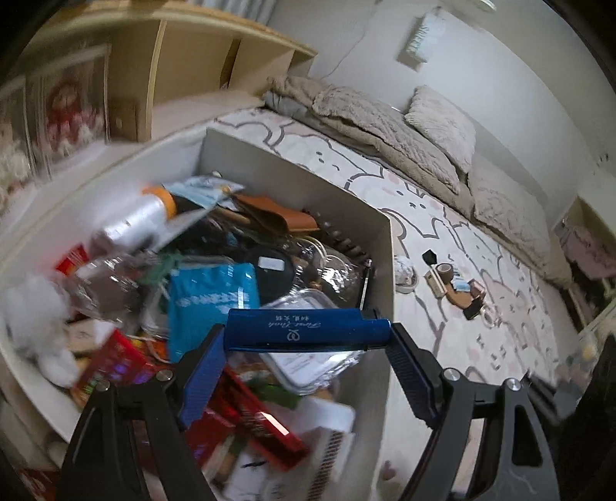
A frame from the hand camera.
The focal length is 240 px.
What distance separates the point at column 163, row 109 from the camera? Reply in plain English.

The distance from the camera to the point at column 163, row 109 is 45.8 cm.

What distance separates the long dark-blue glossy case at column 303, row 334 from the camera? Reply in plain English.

The distance from the camera to the long dark-blue glossy case at column 303, row 334 is 10.5 cm.

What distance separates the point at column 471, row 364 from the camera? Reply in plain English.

The distance from the camera to the point at column 471, row 364 is 31.3 cm.

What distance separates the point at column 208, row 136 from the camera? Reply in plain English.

The distance from the camera to the point at column 208, row 136 is 25.2 cm.

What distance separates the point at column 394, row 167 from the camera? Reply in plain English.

The distance from the camera to the point at column 394, row 167 is 78.1 cm.

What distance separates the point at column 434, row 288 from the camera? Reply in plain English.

The distance from the camera to the point at column 434, row 288 is 41.2 cm.

